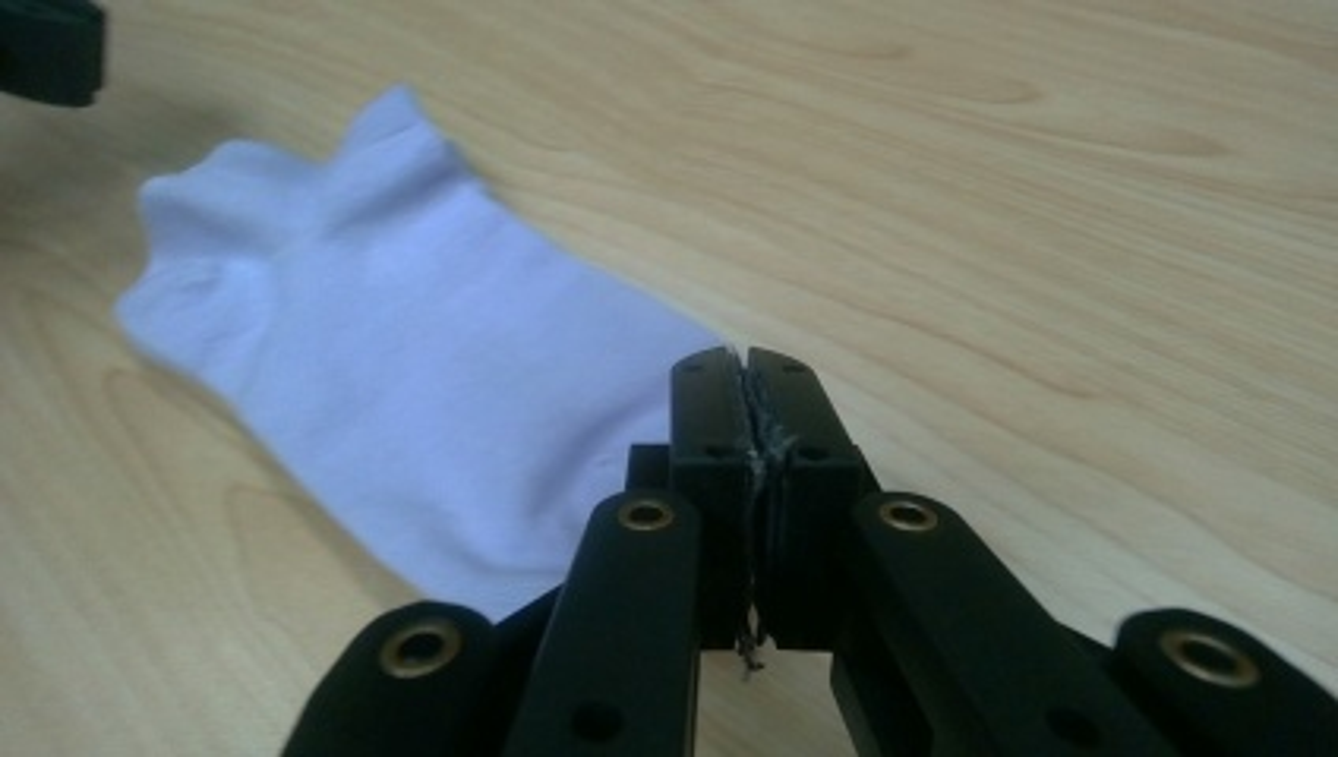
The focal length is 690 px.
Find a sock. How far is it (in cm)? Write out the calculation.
Position in the image: (440, 364)
Opposite edges: (287, 465), (497, 201)
Size in the image = √((497 − 287)² + (465 − 201)²) = 337 px
True size ≈ 8.8 cm
Depth = focal length × true size ÷ size in the image = 690 × 8.8 ÷ 337 = 18.0 cm
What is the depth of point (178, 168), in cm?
22.5
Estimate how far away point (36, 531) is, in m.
0.157
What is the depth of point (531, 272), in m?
0.180
